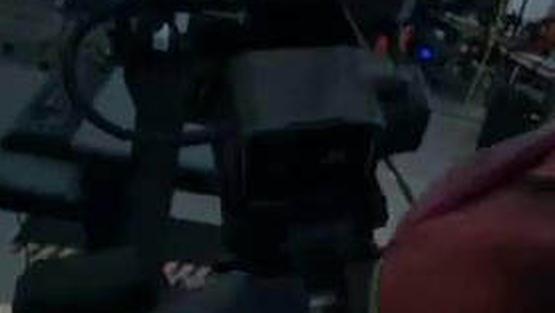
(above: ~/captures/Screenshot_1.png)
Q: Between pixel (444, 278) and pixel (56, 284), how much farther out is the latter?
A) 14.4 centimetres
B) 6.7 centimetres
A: A
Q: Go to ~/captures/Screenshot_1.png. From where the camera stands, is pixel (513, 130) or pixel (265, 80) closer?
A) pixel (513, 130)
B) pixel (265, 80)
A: B
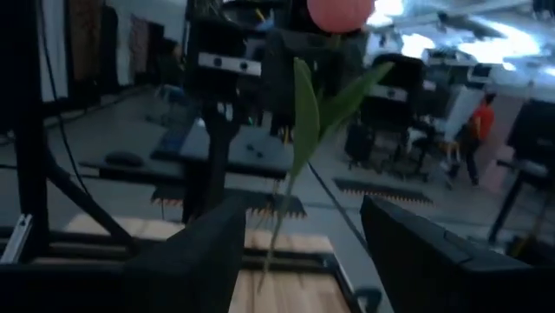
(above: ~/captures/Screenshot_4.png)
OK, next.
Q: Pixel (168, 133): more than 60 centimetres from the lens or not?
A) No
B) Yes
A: B
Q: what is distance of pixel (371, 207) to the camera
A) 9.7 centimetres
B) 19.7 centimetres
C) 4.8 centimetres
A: A
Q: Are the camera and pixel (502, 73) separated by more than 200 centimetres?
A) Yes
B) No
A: A
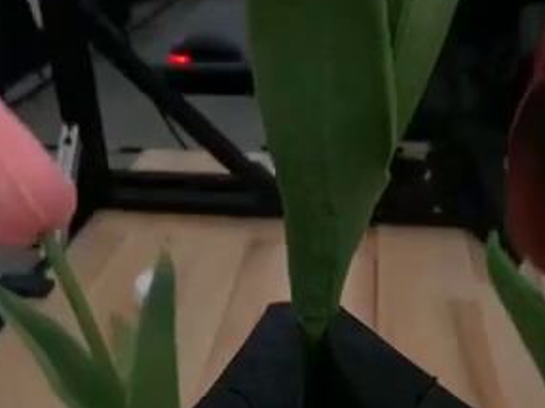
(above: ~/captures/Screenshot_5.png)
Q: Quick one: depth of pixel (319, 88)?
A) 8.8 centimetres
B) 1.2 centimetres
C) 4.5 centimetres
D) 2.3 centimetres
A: A
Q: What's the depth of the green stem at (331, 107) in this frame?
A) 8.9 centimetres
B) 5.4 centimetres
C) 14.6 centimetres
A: A
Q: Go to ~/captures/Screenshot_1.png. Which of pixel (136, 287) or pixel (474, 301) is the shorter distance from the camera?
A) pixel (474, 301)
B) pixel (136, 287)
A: A
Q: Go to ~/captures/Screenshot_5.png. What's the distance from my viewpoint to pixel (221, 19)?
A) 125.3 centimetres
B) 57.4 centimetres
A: A
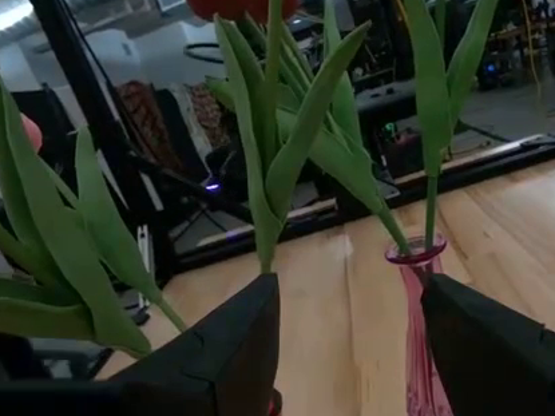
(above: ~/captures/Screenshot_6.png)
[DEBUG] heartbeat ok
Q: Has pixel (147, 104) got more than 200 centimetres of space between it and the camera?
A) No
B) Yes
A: B
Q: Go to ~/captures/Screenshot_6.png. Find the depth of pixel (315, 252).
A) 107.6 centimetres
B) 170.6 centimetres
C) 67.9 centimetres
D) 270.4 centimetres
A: C
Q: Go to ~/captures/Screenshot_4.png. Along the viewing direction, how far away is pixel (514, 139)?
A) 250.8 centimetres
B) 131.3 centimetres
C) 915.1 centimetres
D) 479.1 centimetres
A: A
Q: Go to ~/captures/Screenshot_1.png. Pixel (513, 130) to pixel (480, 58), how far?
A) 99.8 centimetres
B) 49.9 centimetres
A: A
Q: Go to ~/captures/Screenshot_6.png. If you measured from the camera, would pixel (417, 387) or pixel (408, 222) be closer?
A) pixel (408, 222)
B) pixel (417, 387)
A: B
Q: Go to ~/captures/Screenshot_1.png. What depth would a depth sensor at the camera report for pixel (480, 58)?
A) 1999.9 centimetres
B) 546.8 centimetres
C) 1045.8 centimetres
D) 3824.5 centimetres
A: B
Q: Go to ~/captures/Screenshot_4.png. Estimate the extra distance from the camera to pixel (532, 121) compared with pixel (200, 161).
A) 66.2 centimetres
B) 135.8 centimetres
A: B
